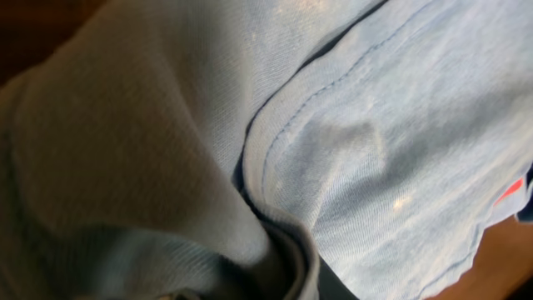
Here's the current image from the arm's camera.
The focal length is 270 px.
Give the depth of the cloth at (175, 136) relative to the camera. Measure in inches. 2.1 inches.
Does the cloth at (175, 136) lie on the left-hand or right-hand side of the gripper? Left.
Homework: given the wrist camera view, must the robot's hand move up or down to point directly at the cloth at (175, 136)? Up.
